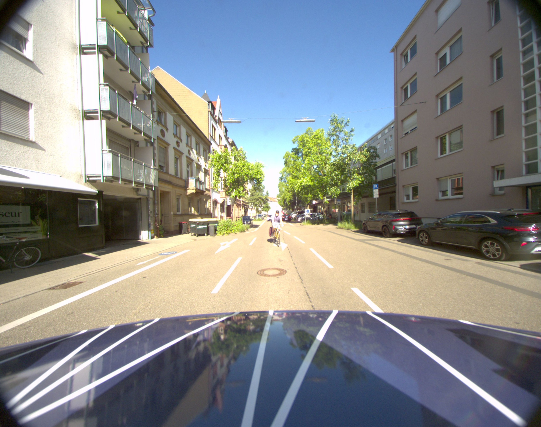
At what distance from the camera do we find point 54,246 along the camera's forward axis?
7074 mm

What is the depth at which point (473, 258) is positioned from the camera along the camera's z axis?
659 centimetres

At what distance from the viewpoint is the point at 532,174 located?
836 centimetres

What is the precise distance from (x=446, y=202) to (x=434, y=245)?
611 cm

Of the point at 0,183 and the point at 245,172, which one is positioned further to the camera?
the point at 245,172

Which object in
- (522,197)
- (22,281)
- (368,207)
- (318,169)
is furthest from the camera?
(368,207)

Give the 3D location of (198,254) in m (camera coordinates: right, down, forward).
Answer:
(-3.24, 1.75, 8.46)

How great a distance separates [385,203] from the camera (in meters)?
25.7

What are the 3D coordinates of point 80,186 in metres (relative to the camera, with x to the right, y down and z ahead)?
(-8.20, -1.23, 8.15)

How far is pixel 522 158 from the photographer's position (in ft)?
27.3

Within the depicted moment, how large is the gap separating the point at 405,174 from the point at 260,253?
48.1 ft

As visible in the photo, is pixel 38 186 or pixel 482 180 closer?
pixel 38 186

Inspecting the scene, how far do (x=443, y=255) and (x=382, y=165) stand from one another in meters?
18.2

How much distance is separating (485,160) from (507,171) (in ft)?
3.93

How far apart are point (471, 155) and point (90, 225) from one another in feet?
64.5

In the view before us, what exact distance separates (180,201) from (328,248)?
45.8 feet

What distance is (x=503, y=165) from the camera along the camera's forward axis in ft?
29.4

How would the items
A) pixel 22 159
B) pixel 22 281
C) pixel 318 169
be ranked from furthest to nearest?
pixel 318 169, pixel 22 159, pixel 22 281

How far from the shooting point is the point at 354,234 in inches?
571

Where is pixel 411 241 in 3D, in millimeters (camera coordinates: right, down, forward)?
(7395, 1399, 10057)

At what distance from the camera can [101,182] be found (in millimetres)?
8064

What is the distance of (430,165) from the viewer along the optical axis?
13154 millimetres
